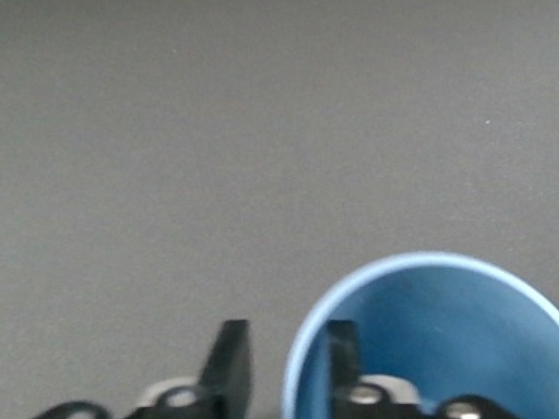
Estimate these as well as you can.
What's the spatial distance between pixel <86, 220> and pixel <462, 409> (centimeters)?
19.7

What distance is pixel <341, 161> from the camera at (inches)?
10.8

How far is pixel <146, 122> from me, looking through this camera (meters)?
0.280

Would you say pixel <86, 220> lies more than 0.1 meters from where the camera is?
Yes

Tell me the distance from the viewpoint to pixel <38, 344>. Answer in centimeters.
24.7

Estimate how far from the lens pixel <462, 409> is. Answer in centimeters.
11.2

